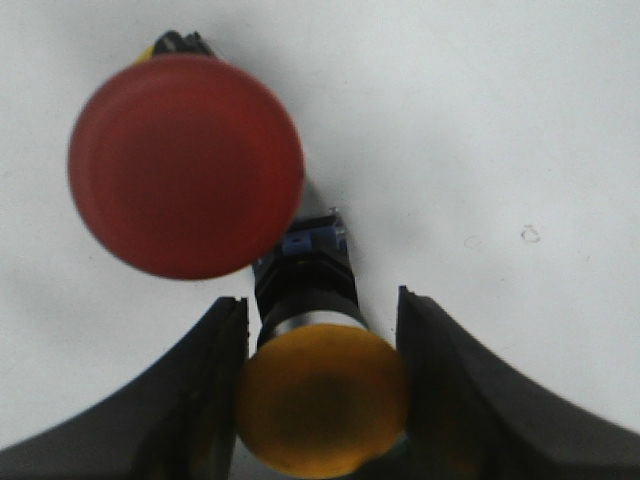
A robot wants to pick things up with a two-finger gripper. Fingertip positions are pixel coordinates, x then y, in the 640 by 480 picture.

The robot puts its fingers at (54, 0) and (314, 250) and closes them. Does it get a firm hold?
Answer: Yes

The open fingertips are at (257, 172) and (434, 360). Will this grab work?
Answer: No

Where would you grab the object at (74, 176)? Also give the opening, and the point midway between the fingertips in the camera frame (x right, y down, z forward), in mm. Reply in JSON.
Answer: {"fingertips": [[41, 110], [330, 176]], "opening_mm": 62, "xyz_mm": [-27, -16, 108]}

